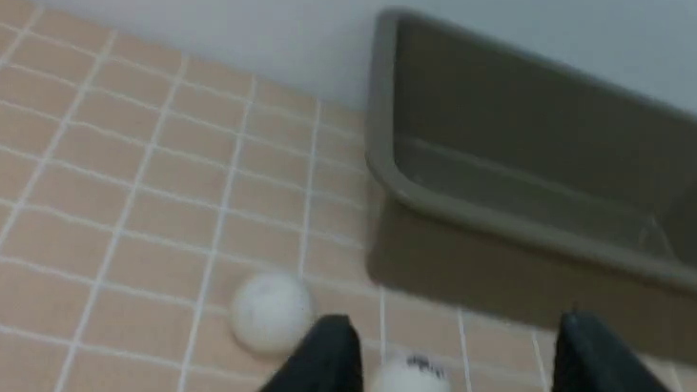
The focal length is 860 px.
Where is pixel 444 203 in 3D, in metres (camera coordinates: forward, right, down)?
(0.420, 0.047, 0.004)

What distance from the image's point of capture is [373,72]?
1.662 feet

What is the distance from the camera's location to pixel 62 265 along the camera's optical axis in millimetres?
428

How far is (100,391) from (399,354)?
151 mm

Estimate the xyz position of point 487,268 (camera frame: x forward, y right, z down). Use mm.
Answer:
(453, 74, 39)

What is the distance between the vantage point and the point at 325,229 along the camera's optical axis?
20.45 inches

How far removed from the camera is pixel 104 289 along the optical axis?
16.76 inches

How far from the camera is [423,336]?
476mm

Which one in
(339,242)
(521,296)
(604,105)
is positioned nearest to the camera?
(521,296)

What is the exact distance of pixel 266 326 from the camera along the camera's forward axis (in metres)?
0.402

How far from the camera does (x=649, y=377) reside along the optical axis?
0.309ft

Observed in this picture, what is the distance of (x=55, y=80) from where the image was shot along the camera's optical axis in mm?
538

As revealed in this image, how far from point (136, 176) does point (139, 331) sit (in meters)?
0.112

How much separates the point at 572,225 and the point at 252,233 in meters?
0.253

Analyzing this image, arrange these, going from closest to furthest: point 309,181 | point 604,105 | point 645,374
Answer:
point 645,374 < point 309,181 < point 604,105

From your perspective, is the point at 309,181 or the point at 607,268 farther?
the point at 309,181

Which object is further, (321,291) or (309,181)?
(309,181)

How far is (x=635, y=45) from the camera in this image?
1.947 feet

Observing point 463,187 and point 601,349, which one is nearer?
point 601,349

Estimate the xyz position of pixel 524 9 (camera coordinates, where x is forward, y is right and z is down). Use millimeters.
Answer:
(582, 121, -129)

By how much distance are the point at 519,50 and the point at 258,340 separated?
29.9 cm

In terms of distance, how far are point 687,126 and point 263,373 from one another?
14.60 inches

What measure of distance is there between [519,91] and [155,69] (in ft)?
0.813
